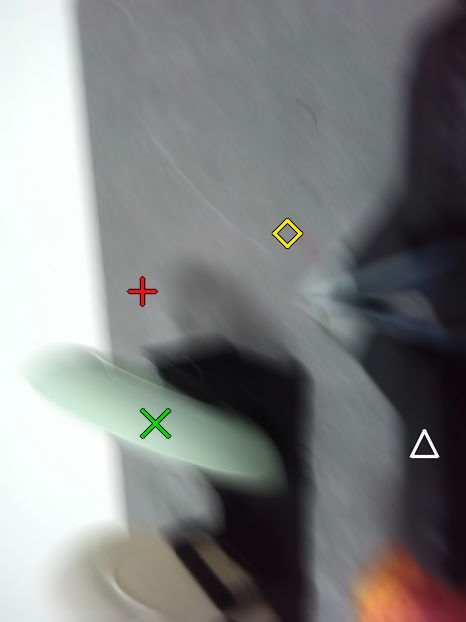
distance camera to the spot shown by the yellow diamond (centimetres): 33
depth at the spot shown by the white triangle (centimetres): 5
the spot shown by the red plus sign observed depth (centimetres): 58
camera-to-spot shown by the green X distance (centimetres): 24
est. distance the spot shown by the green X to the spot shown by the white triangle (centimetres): 21
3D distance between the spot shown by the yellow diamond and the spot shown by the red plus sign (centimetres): 30
